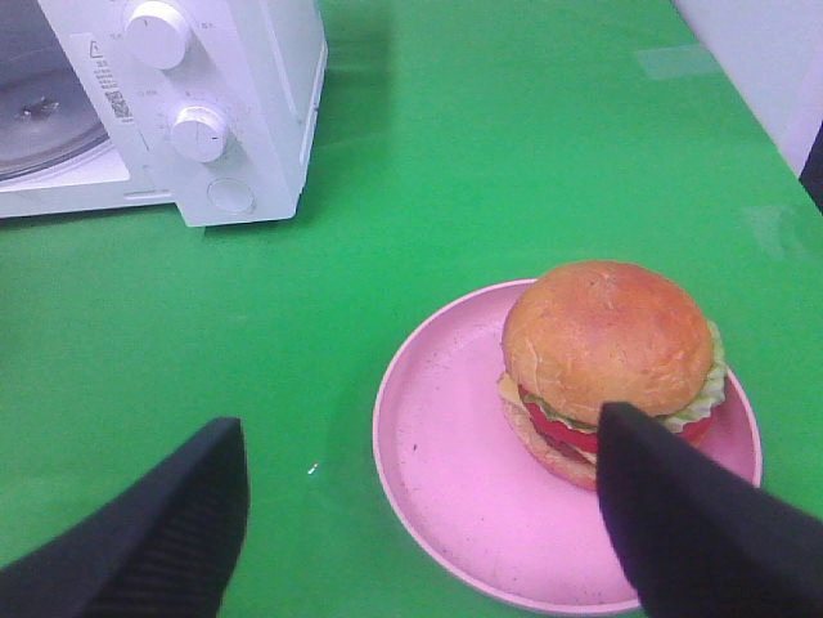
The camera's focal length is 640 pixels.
Judging by the wrist camera, the tool tip reaches alignment with the pink plate at x=450, y=475 by moving down.
Distance from the claw tips to the burger at x=605, y=340 is estimated at 23.0 centimeters.
The approach depth from the fingertips to the pink plate at x=450, y=475 is about 21.4 centimeters.
With respect to the fingers, the pink plate at x=450, y=475 is located on the right.
